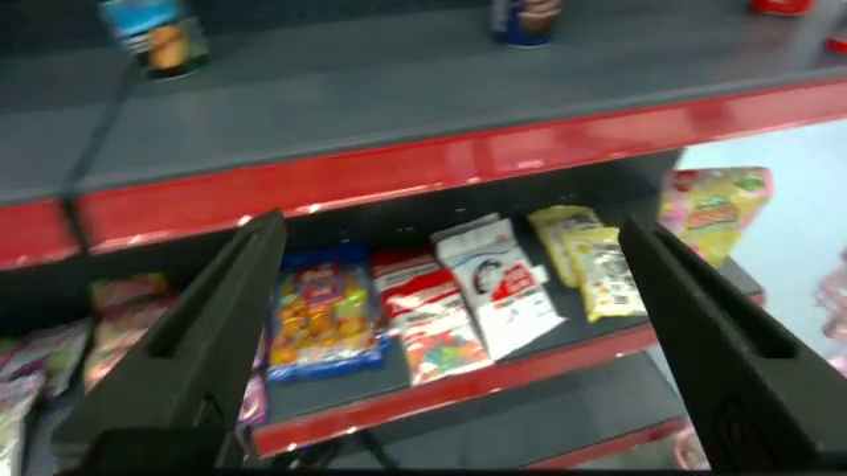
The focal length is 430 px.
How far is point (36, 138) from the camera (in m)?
0.35
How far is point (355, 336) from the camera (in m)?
0.64
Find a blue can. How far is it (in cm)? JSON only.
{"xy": [522, 35], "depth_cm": 45.4}
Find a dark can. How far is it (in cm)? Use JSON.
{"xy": [154, 27], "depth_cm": 39.4}
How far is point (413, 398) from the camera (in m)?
0.63
